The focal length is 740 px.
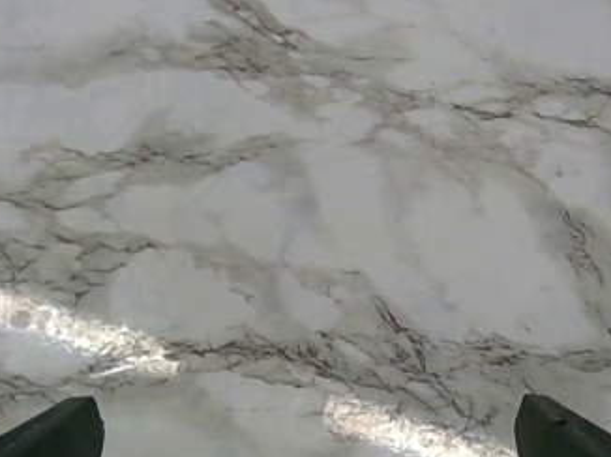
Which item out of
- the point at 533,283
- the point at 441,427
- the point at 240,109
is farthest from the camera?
the point at 240,109

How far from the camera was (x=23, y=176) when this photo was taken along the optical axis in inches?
14.23

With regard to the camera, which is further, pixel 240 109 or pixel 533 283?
pixel 240 109

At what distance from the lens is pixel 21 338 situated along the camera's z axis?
338 millimetres

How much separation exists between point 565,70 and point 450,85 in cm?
6.1

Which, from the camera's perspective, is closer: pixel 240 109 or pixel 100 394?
pixel 100 394

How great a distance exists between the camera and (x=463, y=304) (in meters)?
0.346

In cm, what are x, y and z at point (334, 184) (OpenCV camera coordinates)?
(1.4, -2.1, 36.3)

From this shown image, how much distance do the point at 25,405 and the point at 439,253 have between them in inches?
8.03

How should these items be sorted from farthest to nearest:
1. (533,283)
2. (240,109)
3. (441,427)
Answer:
(240,109)
(533,283)
(441,427)

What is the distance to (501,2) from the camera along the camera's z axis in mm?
395

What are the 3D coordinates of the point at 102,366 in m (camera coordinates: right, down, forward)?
(-0.093, 0.063, 0.335)

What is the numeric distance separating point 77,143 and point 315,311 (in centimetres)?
14.2

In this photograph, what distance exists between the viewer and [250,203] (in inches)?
14.15

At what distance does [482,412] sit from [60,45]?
0.896ft

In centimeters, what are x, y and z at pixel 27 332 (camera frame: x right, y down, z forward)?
(-12.8, 4.8, 33.9)

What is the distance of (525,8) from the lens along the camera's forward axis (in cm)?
39.5

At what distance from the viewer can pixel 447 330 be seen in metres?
0.342

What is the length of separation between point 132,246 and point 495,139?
18.6cm

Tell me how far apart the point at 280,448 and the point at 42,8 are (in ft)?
0.818

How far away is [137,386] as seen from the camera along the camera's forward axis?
33.2 cm

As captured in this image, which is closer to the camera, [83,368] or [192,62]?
[83,368]

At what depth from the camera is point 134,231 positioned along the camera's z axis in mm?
354
